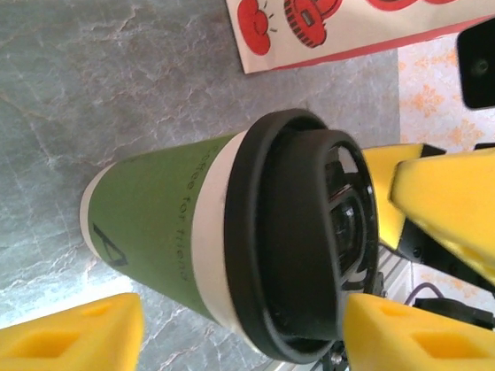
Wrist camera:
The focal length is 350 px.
Looking at this photo, which side of the olive-green paper takeout coffee cup holds the black lid, right or left? Answer in JSON.
Answer:
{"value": "right"}
If a scanner moves across this frame right to left, which of the black lid or the olive-green paper takeout coffee cup gets scanned earlier? Answer in JSON.
Answer:
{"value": "the black lid"}
